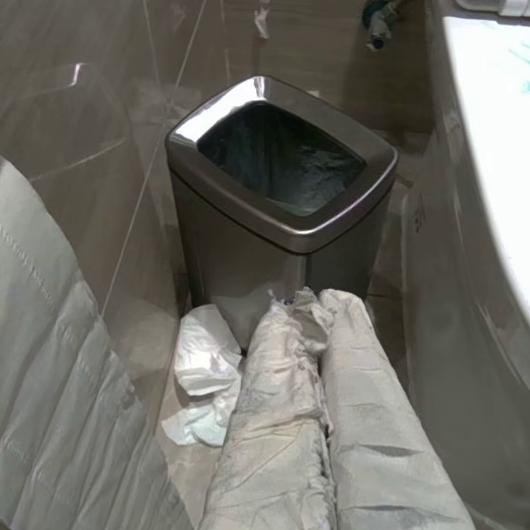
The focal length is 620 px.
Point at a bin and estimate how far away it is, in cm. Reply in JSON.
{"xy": [281, 246], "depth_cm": 64.9}
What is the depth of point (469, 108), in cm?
52.7
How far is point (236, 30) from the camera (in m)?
1.019
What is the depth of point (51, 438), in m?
0.271
